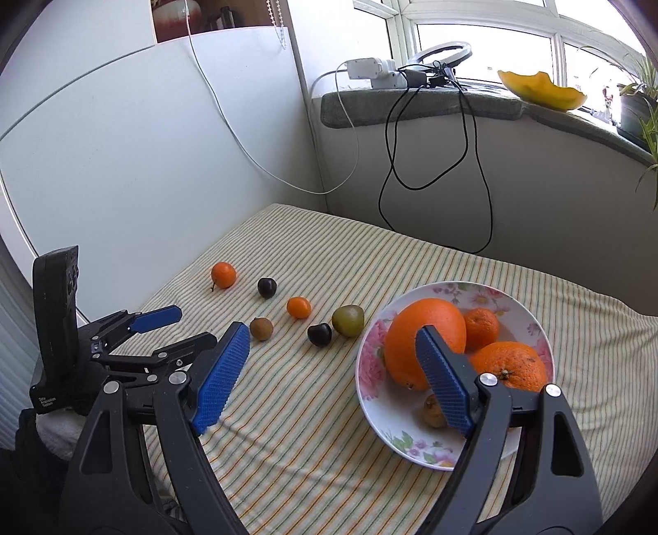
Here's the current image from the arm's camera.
[INFO] closer to camera (the greenish fruit at (348, 320) vs the small brown fruit at (432, 415)): small brown fruit
[INFO] 3D distance between the rounder orange at (437, 312) and the small brown fruit at (432, 415) (inches): 3
